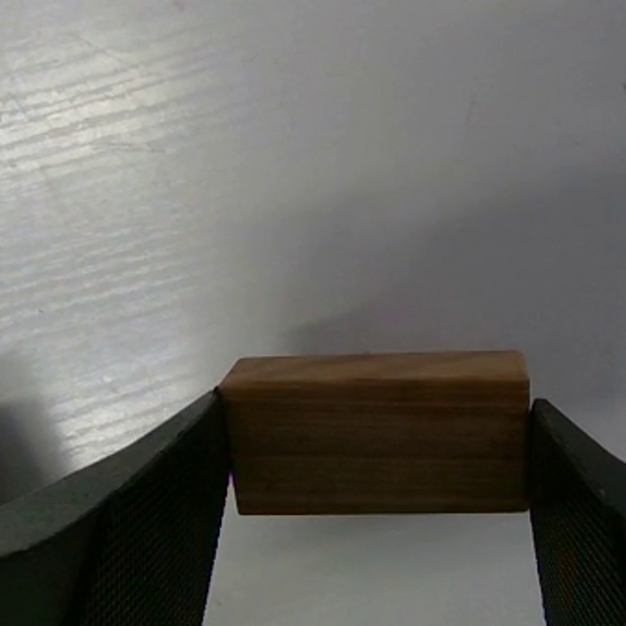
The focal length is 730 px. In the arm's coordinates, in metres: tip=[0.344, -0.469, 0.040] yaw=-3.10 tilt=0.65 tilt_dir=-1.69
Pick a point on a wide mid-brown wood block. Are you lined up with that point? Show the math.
Wide mid-brown wood block: pixel (375, 433)
Where the gripper would land, going straight down: (378, 404)
Offset right in the image ≈ -0.001 m
Offset up in the image ≈ -0.002 m
Image right, in the arm's axes = (cos(yaw), sin(yaw)) = (cos(-3.10), sin(-3.10)) = (-0.999, -0.042)
Image up, in the arm's axes = (-sin(yaw), cos(yaw)) = (0.042, -0.999)
Move = offset right × image right + offset up × image up = -0.001 × (-0.999, -0.042) + (-0.002) × (0.042, -0.999) = (0.001, 0.002) m
New position = tip + move = (0.344, -0.469) + (0.001, 0.002) = (0.345, -0.467) m
Length of the move = √(0.001² + 0.002²) = 0.002 m
Lined up (within 0.02 m)? 0.002 < 0.02, so yes
